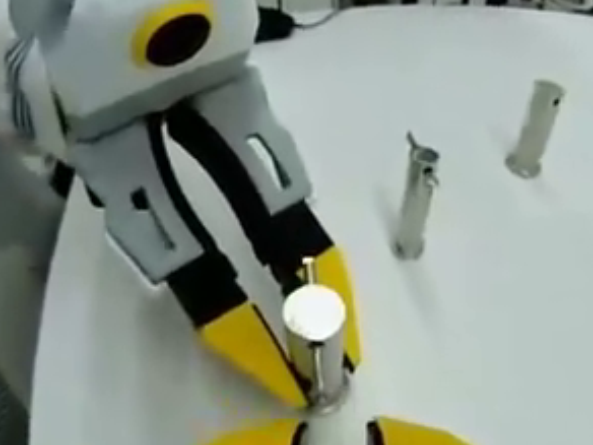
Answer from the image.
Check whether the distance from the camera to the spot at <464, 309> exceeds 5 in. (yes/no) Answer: Yes
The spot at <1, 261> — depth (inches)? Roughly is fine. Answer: 9 in
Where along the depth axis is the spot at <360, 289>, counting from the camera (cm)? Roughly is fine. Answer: 21 cm
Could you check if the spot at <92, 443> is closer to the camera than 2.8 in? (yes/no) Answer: No
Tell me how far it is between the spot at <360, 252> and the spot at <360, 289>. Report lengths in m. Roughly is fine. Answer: 0.02 m
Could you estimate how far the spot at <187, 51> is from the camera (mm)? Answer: 128 mm
